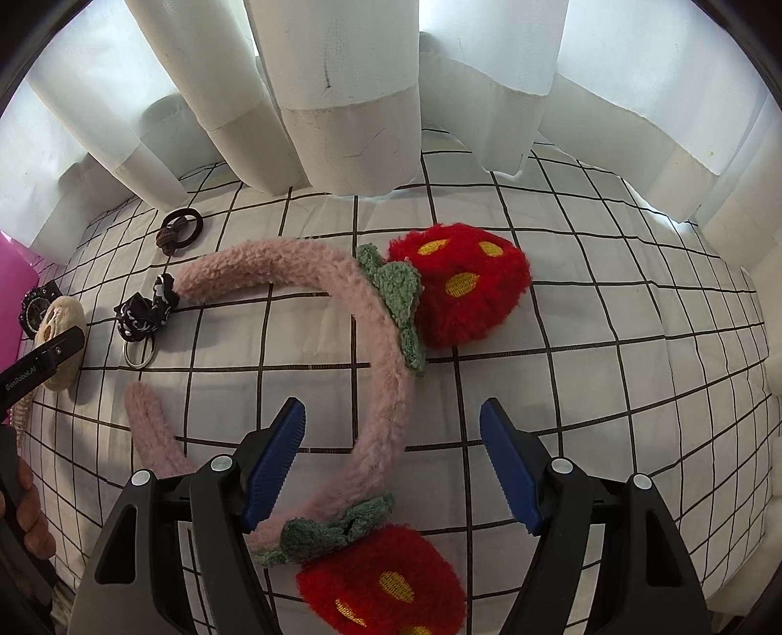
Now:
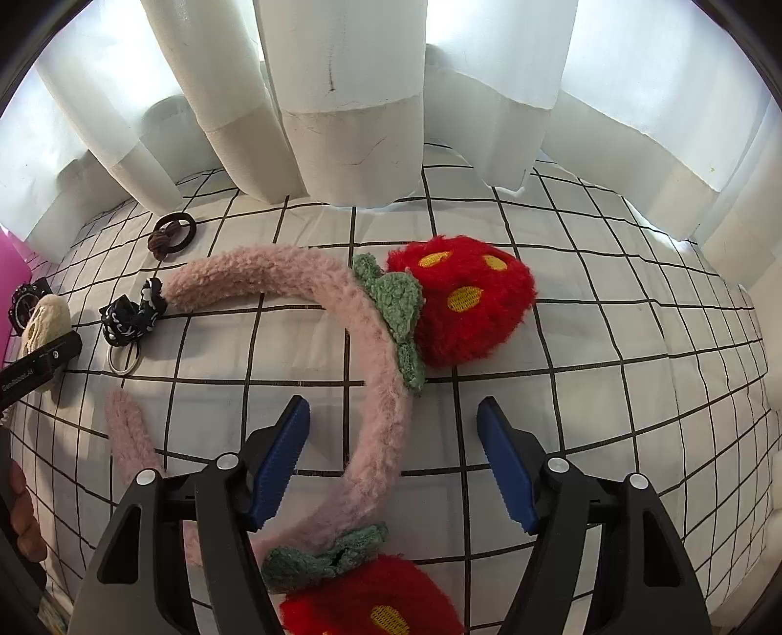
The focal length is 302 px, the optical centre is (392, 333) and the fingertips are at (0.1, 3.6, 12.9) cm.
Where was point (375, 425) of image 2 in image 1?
[380, 403]
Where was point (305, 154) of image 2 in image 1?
[306, 148]
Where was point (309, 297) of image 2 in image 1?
[316, 285]
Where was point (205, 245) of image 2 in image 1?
[212, 239]
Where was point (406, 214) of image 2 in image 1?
[407, 201]
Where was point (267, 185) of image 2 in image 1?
[269, 177]
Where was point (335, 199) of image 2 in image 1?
[337, 189]
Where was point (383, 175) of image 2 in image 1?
[383, 164]
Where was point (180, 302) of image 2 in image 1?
[192, 296]
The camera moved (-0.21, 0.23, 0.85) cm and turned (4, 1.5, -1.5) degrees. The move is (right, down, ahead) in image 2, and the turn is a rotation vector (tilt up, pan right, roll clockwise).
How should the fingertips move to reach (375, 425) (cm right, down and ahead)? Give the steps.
Same point in image 1: (380, 403)
Lens distortion: small
Without the rotation = (380, 403) rotated by (-4, -1.5, 1.5) degrees = (370, 425)
Parallax in x = 370 − 375 = -5 px, too small to triangulate
Depth ≈ 9.1 cm
Right of the camera = (x − centre x) × depth / focal length = (375 − 392) × 9.1 / 302 = -0.5 cm
Down from the camera = (y − centre y) × depth / focal length = (425 − 333) × 9.1 / 302 = 2.8 cm
From the fingertips = (right, down, depth) − fingertips = (-0.5, 2.8, 9.1) − (0.1, 3.6, 12.9) = (-0.6, -0.8, -3.8) cm
Between the fingers? maybe
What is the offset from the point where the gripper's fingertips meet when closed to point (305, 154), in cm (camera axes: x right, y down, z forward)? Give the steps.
Same point in image 1: (306, 148)
Lens distortion: too large to triangulate
Depth ≈ 14.1 cm
Right of the camera ≈ -4.8 cm
Down from the camera ≈ -9.9 cm
From the fingertips = (right, down, depth) − fingertips = (-4.8, -9.9, 14.1) − (0.1, 3.6, 12.9) = (-4.9, -13.5, 1.2) cm
Between the fingers? no
